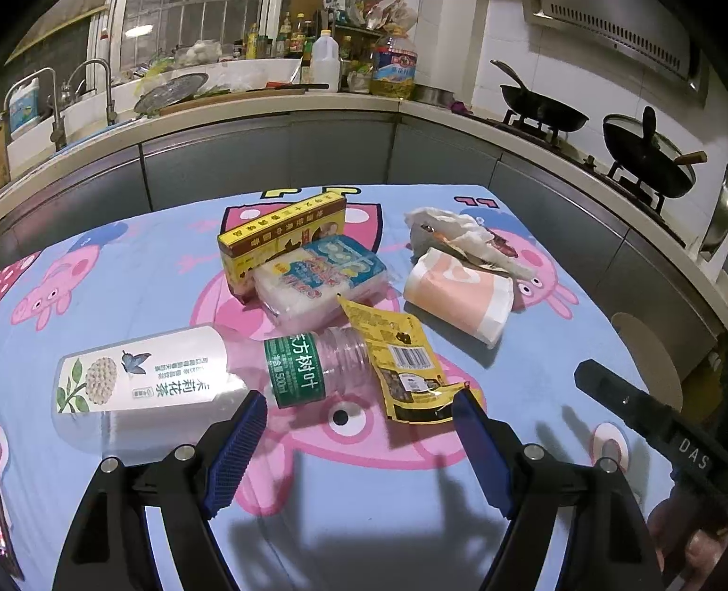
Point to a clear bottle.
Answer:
(220,369)

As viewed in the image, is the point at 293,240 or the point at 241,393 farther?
the point at 293,240

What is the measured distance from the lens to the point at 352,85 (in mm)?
908

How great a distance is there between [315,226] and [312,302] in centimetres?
8.5

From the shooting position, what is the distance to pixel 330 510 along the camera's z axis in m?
0.13

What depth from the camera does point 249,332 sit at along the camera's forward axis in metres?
0.21

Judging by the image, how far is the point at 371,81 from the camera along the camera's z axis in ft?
3.04

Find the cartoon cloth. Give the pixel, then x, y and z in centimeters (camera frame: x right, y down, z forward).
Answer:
(126,274), at (-26.6, -2.9, 24.4)

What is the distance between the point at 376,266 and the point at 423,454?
150 mm

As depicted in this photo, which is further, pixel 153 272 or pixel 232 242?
pixel 153 272

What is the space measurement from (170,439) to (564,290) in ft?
1.40

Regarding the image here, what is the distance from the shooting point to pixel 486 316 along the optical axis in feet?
0.65

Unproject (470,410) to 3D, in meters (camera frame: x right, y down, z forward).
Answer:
(0.040, 0.042, 0.096)

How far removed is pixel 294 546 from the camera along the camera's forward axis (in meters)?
0.11

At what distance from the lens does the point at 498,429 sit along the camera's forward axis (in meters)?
0.08

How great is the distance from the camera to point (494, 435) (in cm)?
7.8

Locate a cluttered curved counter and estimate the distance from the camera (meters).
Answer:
(315,102), 0.646 meters

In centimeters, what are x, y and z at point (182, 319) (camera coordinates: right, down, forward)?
(-15.6, 1.8, 21.3)

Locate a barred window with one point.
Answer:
(192, 20)

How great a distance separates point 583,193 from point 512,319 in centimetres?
50.7

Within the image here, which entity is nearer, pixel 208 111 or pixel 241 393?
pixel 241 393
